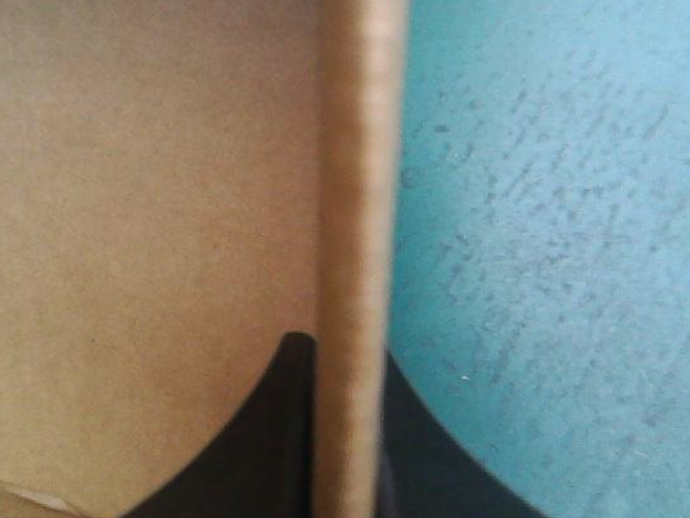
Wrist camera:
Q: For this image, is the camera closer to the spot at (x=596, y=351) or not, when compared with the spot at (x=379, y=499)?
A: nope
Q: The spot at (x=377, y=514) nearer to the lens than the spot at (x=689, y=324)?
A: yep
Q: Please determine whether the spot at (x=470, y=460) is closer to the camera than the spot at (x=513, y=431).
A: yep
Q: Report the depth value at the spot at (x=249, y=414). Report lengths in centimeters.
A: 9.1
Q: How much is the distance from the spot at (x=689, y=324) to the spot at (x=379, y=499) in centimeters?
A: 20.2
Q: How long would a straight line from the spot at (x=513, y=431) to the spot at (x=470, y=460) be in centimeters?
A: 17.2
